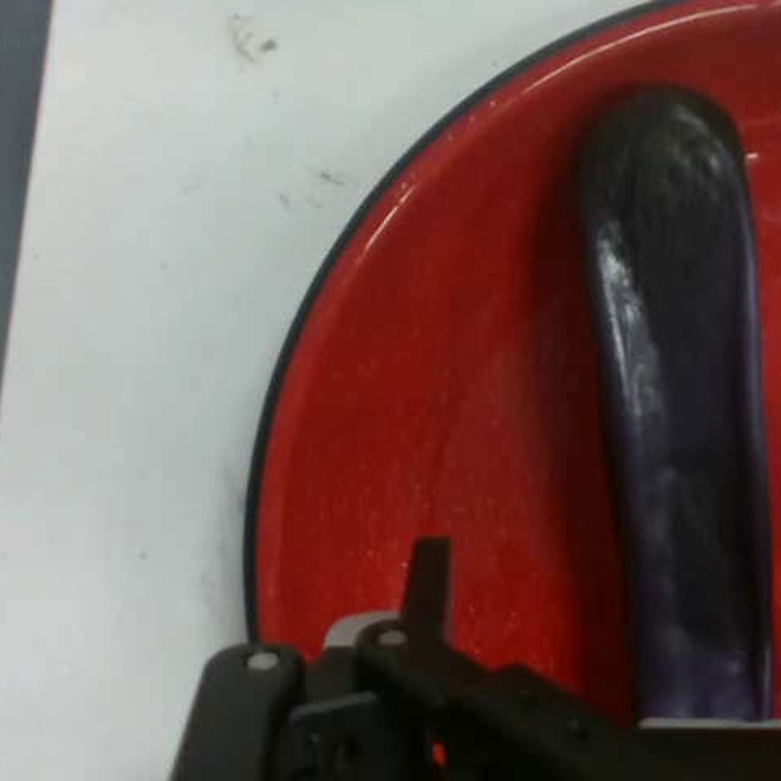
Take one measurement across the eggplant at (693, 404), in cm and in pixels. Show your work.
Physical size ≈ 3.2 cm
Edges: (606, 415), (761, 397)
Apparent size = √((761 - 606)² + (415 - 397)²) = 156 px
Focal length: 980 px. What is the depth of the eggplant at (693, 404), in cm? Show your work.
Depth = focal length × physical size / apparent size = 980 × 3.2 / 156 = 20.1 cm
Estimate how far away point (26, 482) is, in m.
0.254
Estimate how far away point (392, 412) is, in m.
0.236
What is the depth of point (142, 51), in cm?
26.6
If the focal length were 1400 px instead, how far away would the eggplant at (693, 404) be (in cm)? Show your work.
Depth = focal length × physical size / apparent size = 1400 × 3.2 / 156 = 28.7 cm
